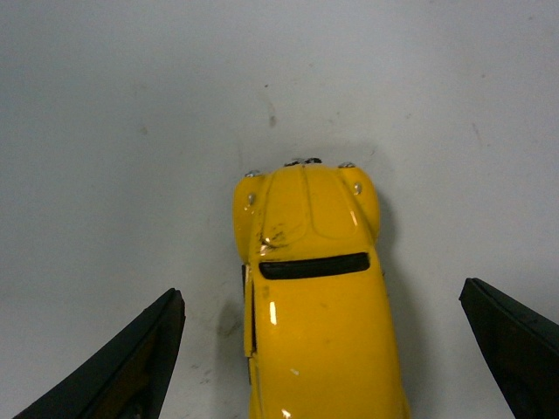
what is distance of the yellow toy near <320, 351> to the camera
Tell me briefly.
Roughly 8.4 cm from the viewpoint.
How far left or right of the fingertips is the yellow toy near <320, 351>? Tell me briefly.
About 0.2 cm to the right.
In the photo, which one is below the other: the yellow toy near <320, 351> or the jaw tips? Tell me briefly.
In the photo, the yellow toy near <320, 351> is below the jaw tips.
